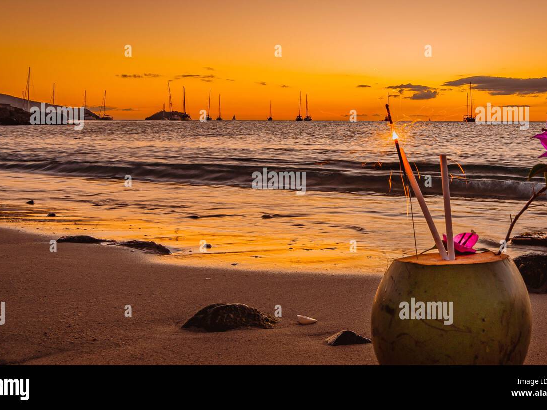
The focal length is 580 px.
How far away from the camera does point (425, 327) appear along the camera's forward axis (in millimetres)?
1904

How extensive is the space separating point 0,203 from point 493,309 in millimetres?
10995

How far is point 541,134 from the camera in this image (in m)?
1.74

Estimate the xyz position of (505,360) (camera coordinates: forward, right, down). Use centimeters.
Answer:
(191, 77, 51)

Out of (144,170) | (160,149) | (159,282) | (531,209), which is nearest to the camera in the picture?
(159,282)

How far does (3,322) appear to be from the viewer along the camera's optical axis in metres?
3.74

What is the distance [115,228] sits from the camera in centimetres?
836

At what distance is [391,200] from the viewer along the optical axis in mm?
12275

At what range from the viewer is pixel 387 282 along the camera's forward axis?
2.04 m

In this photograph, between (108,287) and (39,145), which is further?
(39,145)

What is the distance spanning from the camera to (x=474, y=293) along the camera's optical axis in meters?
1.88

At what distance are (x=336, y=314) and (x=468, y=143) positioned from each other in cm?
3605

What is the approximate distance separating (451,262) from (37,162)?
23.4 metres

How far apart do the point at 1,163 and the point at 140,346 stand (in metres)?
22.3

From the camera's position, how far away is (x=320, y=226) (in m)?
8.78

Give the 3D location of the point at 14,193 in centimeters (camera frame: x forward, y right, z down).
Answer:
(1327, -587, -26)

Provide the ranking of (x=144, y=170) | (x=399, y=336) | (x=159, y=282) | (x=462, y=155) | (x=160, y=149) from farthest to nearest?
(x=160, y=149), (x=462, y=155), (x=144, y=170), (x=159, y=282), (x=399, y=336)

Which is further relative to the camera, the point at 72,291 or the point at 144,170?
the point at 144,170

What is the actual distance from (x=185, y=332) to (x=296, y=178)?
14.7 m

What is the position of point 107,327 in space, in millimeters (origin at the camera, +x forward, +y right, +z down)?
(3685, -1046, 772)

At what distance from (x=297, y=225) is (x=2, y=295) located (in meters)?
5.04

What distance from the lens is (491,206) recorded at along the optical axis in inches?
464
